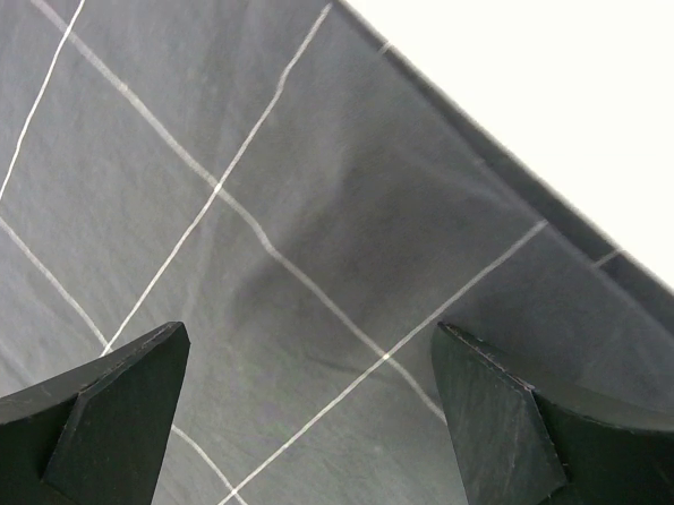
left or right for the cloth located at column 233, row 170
left

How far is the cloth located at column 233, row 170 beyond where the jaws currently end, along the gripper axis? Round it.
roughly 0.05 metres

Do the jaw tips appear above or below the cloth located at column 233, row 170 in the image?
below

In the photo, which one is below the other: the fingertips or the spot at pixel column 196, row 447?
the spot at pixel column 196, row 447

